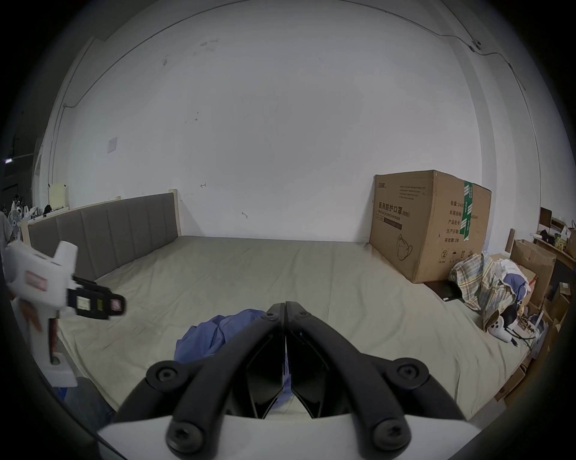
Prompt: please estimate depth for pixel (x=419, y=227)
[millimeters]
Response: About 605 mm.

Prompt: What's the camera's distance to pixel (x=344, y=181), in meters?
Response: About 1.103 m.

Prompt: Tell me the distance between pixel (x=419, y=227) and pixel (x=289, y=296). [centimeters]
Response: About 61.9 cm.

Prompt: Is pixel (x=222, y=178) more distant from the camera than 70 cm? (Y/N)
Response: Y.

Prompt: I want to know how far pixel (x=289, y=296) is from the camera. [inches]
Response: About 22.1 in.

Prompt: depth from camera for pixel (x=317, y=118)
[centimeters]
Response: About 99.6 cm.

